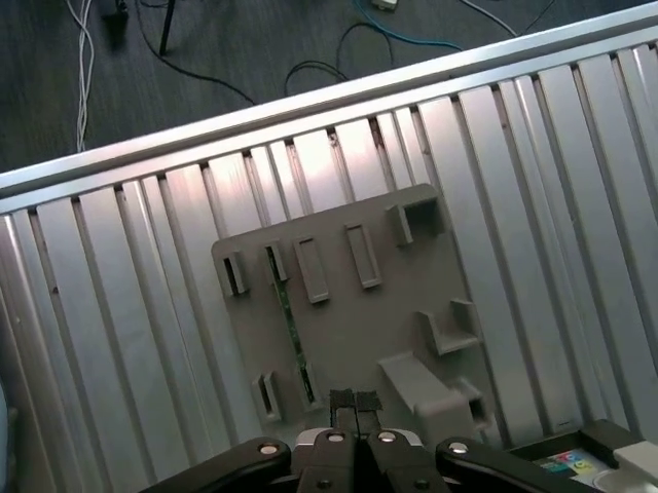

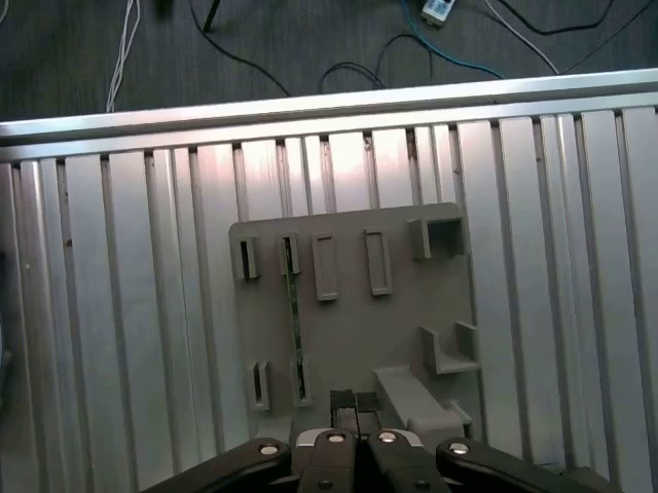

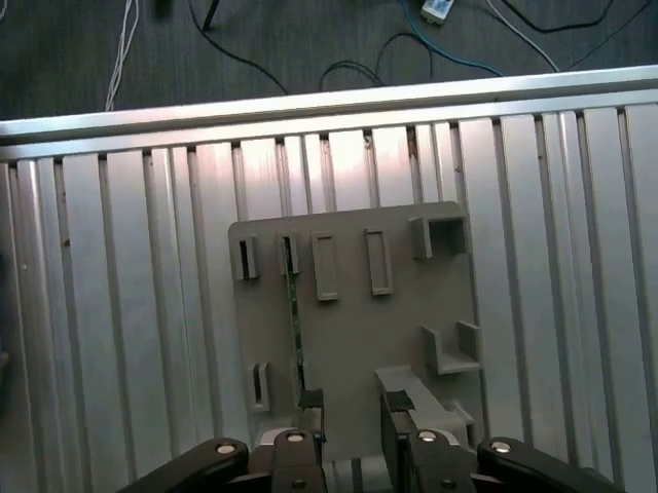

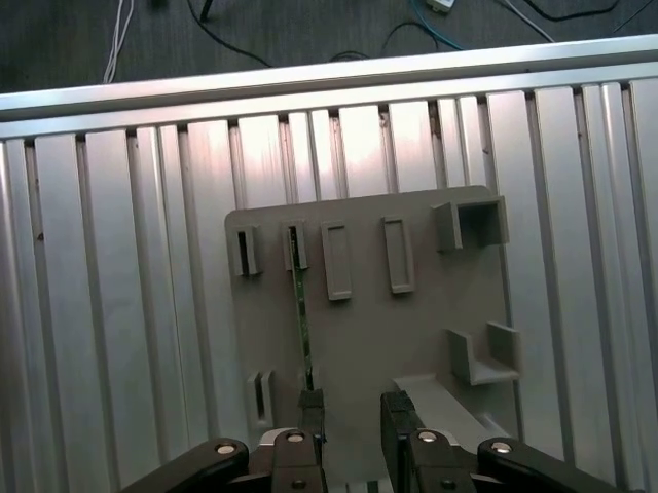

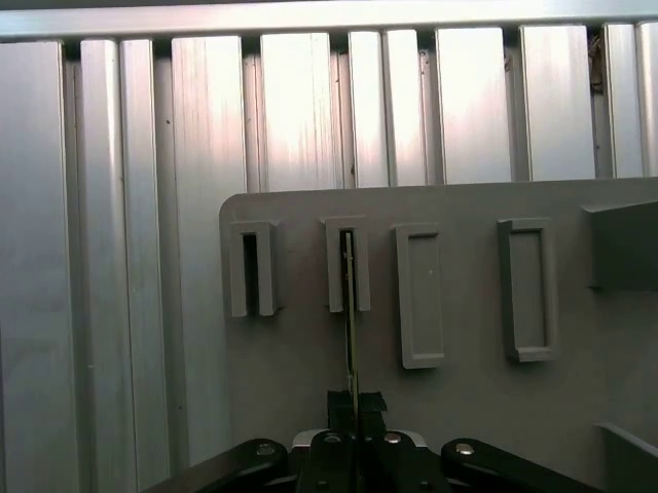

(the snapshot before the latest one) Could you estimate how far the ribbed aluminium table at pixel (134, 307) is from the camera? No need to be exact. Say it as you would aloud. thirty-one centimetres
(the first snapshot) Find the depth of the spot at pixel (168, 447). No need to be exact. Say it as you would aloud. thirty-six centimetres
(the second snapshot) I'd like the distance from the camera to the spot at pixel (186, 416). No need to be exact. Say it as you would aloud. thirty-six centimetres
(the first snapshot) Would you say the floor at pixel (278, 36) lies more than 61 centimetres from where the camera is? yep
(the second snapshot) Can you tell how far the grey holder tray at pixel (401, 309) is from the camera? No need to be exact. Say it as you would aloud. thirty-six centimetres
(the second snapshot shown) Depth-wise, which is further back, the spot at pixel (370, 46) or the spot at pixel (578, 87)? the spot at pixel (370, 46)
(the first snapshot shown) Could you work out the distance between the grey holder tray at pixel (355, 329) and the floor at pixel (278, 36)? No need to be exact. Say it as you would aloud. one hundred fourteen centimetres
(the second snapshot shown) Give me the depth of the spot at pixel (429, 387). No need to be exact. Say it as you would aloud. thirty-six centimetres
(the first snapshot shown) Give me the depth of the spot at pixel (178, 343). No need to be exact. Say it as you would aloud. thirty-six centimetres
